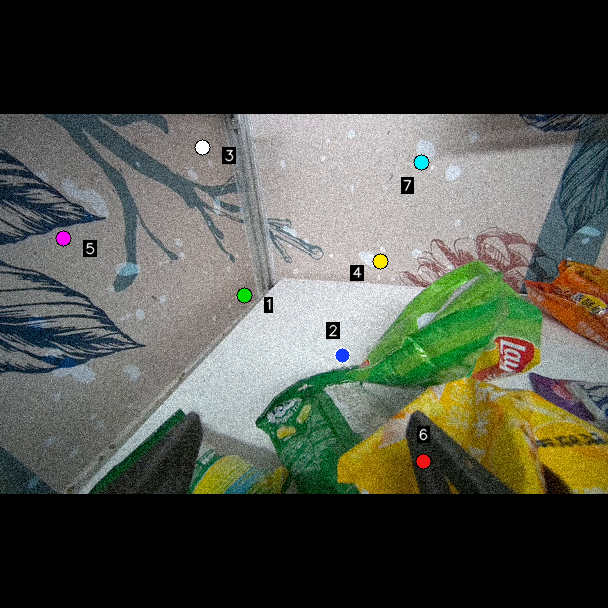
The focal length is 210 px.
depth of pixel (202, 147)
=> about 38 cm
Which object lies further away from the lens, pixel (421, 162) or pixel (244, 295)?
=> pixel (244, 295)
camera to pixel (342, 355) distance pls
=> about 31 cm
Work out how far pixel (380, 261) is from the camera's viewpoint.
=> about 48 cm
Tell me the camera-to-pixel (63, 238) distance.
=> about 23 cm
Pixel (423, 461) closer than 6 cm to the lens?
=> no
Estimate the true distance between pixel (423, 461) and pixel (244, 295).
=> about 49 cm
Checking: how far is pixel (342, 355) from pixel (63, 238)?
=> about 35 cm
